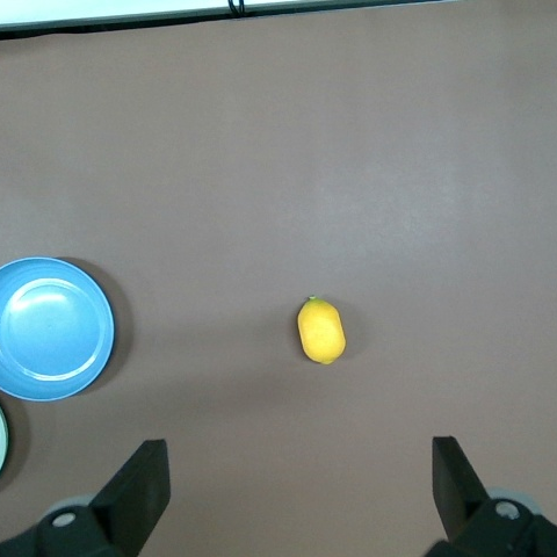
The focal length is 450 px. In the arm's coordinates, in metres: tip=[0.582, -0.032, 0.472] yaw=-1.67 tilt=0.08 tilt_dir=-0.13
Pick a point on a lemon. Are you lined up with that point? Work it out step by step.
Lemon: at (319, 322)
Going straight down, the gripper lands at: (319, 316)
Error right in the image ≈ 0.001 m
Error up in the image ≈ -0.007 m
Image right, in the arm's axes = (cos(yaw), sin(yaw)) = (cos(-1.67), sin(-1.67)) = (-0.099, -0.995)
Image up, in the arm's axes = (-sin(yaw), cos(yaw)) = (0.995, -0.099)
Move = error right · image right + error up · image up = 0.001 · (-0.099, -0.995) + (-0.007) · (0.995, -0.099) = (-0.007, 0.000) m
Goal = tip + move = (0.582, -0.032) + (-0.007, 0.000) = (0.575, -0.032) m
Distance to move = √((-0.007)² + 0.000²) = 0.007 m
Lined up (within 0.02 m)? 0.007 < 0.02, so yes
